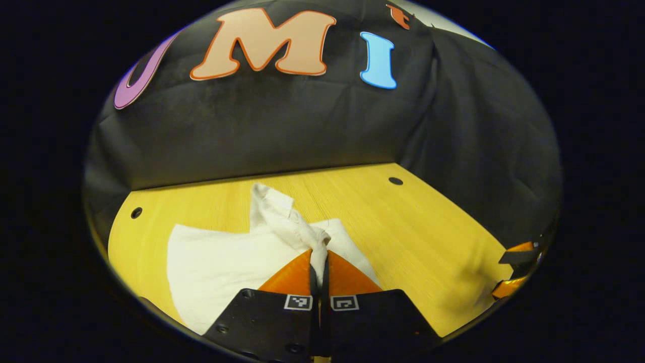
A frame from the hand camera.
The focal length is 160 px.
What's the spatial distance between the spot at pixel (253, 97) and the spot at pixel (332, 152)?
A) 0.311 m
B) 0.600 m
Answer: A
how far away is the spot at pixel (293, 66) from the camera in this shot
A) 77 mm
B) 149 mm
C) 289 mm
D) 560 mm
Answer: C
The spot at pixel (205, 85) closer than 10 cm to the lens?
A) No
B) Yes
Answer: A
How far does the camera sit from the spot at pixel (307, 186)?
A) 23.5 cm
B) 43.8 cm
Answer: B
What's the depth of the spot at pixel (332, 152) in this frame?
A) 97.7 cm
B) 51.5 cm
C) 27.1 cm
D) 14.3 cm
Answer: B
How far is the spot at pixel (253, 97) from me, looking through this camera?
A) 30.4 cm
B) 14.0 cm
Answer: A
